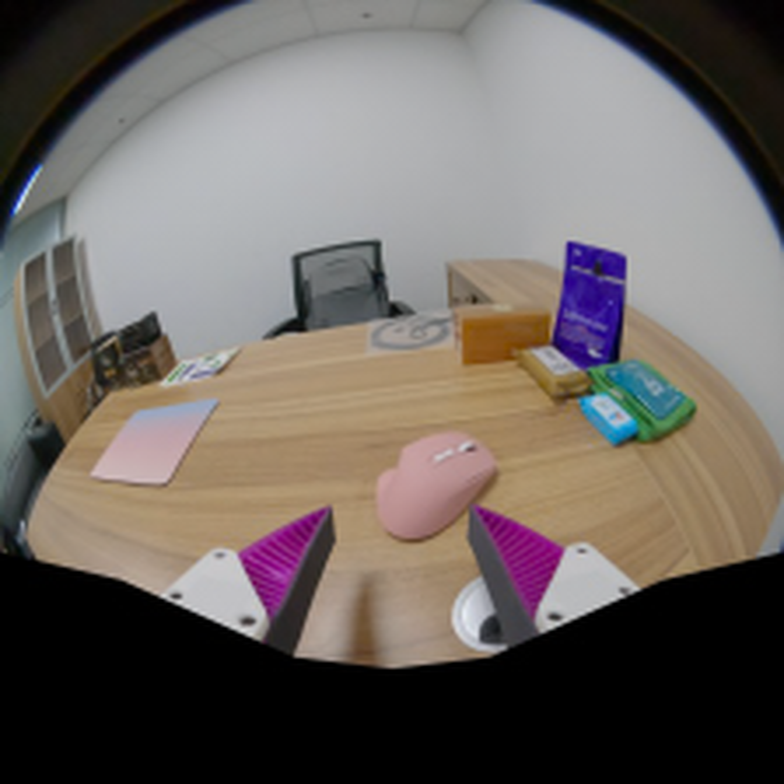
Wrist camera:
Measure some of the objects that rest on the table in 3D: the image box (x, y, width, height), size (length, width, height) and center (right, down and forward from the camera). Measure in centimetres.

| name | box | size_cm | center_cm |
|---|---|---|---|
| pink computer mouse | [378, 430, 119, 109] | [11.3, 6.5, 4.5] | [3.9, 7.9, 25.3] |

